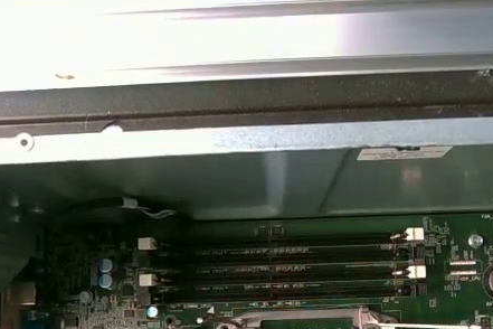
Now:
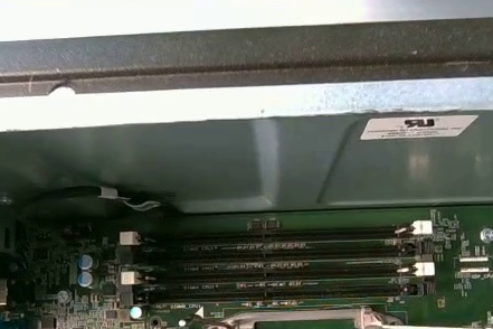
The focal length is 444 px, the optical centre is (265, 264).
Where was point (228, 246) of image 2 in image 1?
[236, 251]
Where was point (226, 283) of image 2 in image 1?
[235, 285]
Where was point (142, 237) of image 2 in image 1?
[158, 243]
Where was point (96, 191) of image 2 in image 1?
[119, 202]
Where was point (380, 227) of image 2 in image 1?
[377, 233]
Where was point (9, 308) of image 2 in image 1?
[36, 307]
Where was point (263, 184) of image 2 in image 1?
[269, 196]
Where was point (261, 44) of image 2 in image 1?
[274, 91]
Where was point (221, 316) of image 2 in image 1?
[231, 315]
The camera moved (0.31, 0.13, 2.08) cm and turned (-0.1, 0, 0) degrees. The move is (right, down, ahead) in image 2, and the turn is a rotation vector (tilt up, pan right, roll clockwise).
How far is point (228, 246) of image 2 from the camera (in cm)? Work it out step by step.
Match in image 1: (236, 251)
Lens distortion: small
With the camera's turn undone = (236, 251) rotated by (0.1, 0, 0) degrees = (236, 250)
Shift in x = 236 − 228 = 8 px, too small to triangulate
Depth by eye ≈ 23.7 cm
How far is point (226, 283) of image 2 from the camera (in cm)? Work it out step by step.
Match in image 1: (235, 285)
Lens distortion: small
With the camera's turn undone = (235, 285) rotated by (0.1, 0, 0) degrees = (235, 284)
Shift in x = 235 − 226 = 9 px, too small to triangulate
Depth by eye ≈ 23.6 cm
